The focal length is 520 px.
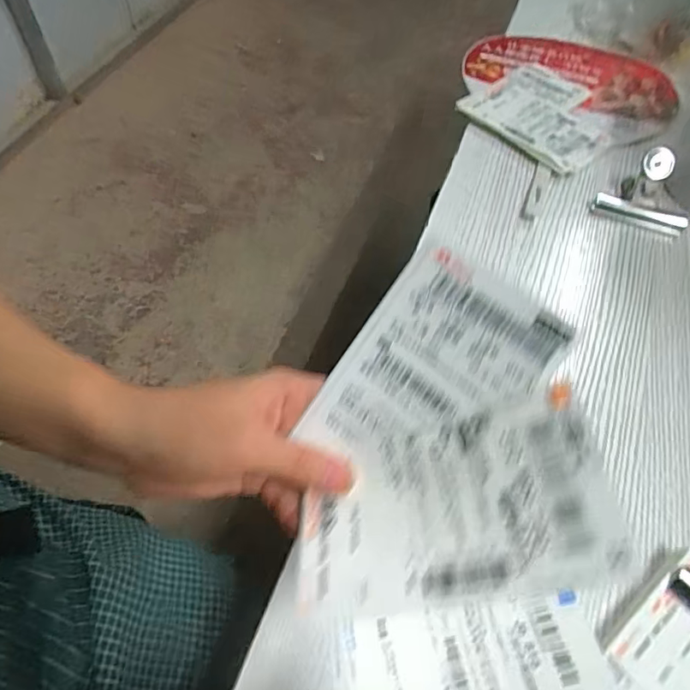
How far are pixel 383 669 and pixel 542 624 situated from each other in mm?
88

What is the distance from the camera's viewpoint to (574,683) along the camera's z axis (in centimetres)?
26.0

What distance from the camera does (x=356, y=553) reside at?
0.734 feet

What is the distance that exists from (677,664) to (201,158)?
159.5cm

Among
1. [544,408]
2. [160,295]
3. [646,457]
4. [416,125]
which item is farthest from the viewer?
[416,125]

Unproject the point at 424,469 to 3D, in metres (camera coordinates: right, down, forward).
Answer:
(0.035, 0.055, 0.230)

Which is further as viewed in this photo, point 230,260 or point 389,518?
point 230,260

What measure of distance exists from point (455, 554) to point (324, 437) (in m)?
0.081

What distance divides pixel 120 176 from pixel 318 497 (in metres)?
1.478

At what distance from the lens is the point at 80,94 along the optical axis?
1697 millimetres

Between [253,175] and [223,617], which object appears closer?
[223,617]

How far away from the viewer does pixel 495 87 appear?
1.839 ft

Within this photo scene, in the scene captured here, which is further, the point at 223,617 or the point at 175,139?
the point at 175,139

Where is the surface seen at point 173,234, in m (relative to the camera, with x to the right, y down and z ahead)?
(-0.442, -0.286, 1.344)

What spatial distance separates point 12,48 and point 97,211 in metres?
0.408

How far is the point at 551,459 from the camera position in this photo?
0.675 feet

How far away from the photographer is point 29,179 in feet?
4.928

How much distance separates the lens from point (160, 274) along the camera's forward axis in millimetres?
1278

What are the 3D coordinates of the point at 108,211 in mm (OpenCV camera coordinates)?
(-651, -368, 1434)

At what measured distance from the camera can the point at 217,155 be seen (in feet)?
5.086

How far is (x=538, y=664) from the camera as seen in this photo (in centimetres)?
26.8

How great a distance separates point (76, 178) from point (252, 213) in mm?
552

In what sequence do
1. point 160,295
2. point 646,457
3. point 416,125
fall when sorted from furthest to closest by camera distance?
1. point 416,125
2. point 160,295
3. point 646,457
